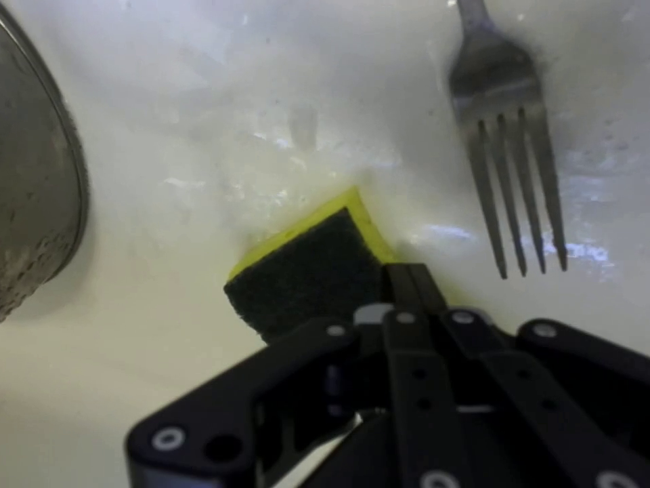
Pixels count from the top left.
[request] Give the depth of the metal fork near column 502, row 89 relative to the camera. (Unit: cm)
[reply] Around 15.9 cm
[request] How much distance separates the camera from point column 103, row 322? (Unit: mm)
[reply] Around 279 mm
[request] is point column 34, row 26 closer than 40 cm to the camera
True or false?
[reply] True
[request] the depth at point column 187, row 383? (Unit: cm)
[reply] Around 28.6 cm
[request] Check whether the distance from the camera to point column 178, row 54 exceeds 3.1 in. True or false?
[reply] True
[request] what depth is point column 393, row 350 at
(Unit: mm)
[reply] Around 107 mm
